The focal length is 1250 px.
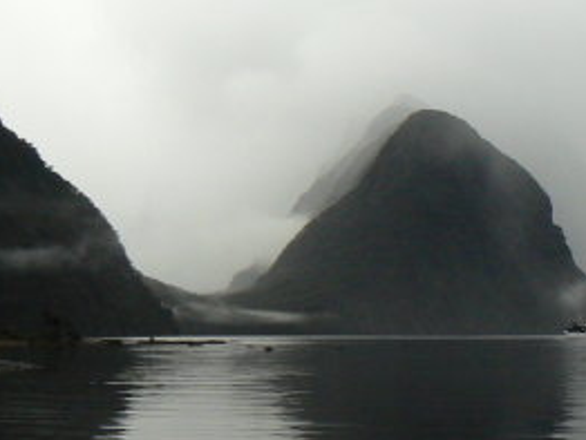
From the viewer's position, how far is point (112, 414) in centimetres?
6756

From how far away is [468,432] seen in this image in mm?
57351

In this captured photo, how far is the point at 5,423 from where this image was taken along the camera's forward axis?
60.3 m

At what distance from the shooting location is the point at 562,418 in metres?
65.2

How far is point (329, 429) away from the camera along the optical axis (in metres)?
58.8

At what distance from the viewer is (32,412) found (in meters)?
68.8

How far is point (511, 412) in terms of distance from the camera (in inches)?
2793

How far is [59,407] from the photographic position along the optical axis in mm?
72893
